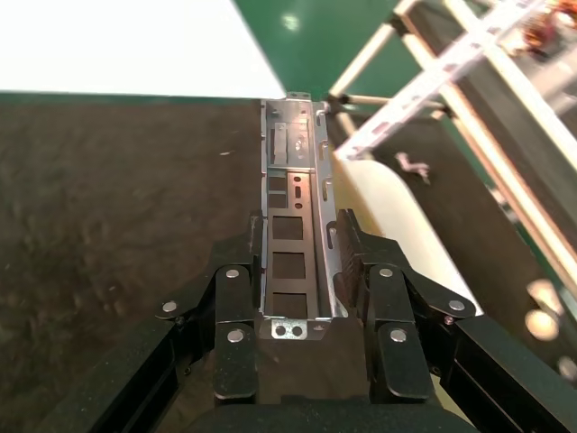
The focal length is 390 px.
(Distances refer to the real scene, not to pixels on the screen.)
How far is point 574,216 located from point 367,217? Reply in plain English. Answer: They're about 61.7 centimetres apart.
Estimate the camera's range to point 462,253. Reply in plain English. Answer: Around 124.7 centimetres.
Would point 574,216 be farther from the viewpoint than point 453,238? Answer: no
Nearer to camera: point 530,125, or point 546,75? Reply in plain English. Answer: Point 530,125, I think.
